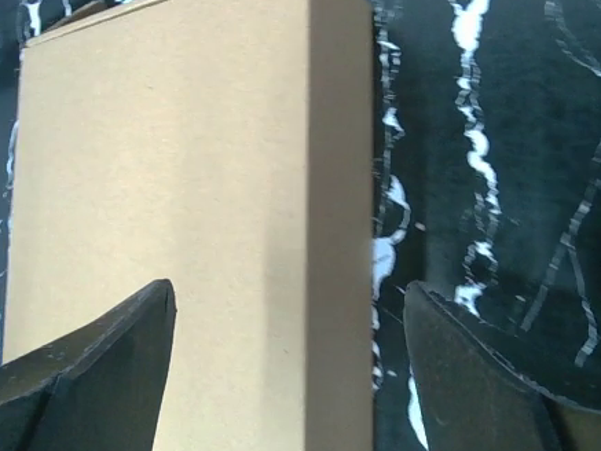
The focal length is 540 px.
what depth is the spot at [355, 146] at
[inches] 9.0
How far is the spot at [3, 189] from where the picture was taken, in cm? 40.1
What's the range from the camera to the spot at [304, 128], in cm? 19.9
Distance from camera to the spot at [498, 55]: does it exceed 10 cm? Yes.
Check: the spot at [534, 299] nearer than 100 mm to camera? No.
